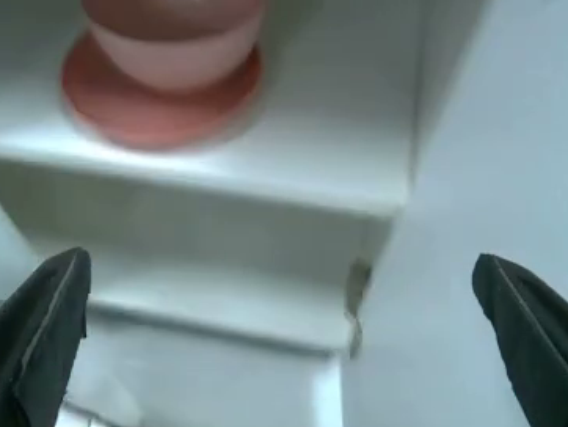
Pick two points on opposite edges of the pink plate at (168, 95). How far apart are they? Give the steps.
Actual size: about 15.9 cm
Opposite edges: (63, 87), (248, 102)
Size in pixels = sqrt((248 - 63)^2 + (102 - 87)^2) = 186 px
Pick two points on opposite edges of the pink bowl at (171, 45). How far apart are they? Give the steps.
Actual size: about 12.0 cm
Opposite edges: (101, 45), (253, 45)
Size in pixels = 253 - 101 = 152 px
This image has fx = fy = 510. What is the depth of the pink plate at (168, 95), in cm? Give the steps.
Depth = focal length * actual size / size in pixels = 510 * 15.9 / 186 = 43.6 cm
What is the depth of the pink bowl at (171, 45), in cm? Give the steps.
Depth = focal length * actual size / size in pixels = 510 * 12.0 / 152 = 40.3 cm
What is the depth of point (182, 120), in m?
0.42
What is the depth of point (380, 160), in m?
0.41
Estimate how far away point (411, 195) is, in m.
0.40
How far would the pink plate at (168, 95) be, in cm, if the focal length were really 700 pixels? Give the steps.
Depth = focal length * actual size / size in pixels = 700 * 15.9 / 186 = 59.8 cm
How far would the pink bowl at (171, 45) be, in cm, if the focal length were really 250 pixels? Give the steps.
Depth = focal length * actual size / size in pixels = 250 * 12.0 / 152 = 19.7 cm
